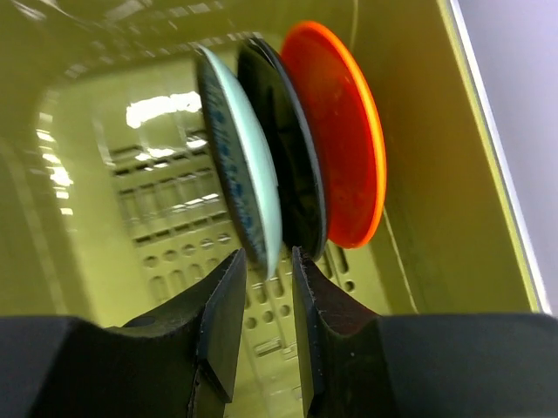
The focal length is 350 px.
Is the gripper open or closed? The gripper is partly open, with a gap between its fingers.
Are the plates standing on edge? Yes, they are.
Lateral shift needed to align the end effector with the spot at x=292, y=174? 1.2 centimetres to the right
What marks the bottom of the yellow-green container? It has a pattern of round and elongated slots.
